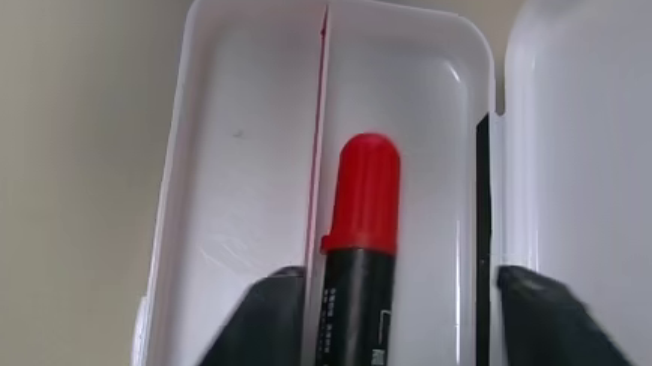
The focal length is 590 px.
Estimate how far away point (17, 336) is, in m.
0.148
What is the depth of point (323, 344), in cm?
14.0
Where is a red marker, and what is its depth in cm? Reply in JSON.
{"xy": [352, 329], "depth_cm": 13.8}
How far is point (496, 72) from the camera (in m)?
0.181
